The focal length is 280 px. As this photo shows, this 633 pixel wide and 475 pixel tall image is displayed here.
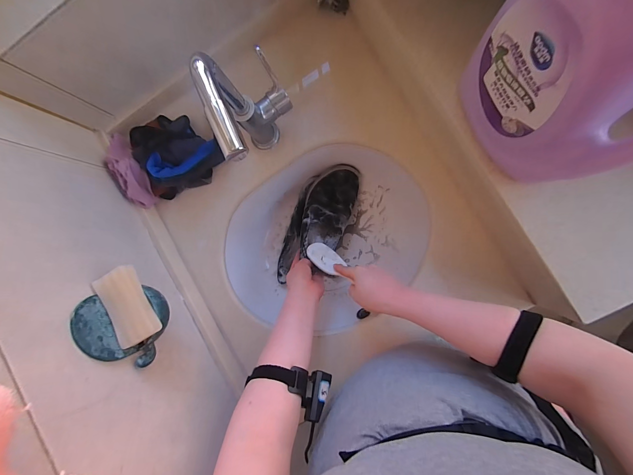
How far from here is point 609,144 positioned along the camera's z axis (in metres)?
0.27

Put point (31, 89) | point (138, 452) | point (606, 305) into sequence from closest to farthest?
point (138, 452)
point (606, 305)
point (31, 89)

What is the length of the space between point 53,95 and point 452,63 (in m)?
0.63

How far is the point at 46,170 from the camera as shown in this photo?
0.42 m

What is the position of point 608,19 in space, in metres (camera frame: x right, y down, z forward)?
(0.199, -0.149, 0.192)

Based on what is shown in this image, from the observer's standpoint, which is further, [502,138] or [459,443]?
[502,138]

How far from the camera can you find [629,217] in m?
0.38

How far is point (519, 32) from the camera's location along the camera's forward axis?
10.20 inches

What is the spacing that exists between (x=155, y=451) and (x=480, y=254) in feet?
1.88

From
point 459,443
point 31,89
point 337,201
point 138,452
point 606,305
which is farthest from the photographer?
point 337,201

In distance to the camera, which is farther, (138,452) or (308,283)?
(308,283)

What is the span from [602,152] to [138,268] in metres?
0.65

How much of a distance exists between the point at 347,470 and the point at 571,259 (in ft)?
1.29

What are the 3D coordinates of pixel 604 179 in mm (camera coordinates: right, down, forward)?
(380, -76, 373)

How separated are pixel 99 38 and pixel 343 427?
66.8 centimetres

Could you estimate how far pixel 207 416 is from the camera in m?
0.44

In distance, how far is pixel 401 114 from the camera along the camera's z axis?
51.5 centimetres

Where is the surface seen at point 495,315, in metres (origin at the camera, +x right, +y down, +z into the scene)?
(0.201, 0.088, 0.318)

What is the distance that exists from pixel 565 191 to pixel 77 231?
0.70 meters

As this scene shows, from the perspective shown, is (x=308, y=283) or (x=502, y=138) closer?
(x=502, y=138)

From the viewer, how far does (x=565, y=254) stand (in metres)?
0.39

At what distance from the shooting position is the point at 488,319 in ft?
1.05

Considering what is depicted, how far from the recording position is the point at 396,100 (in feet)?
1.71
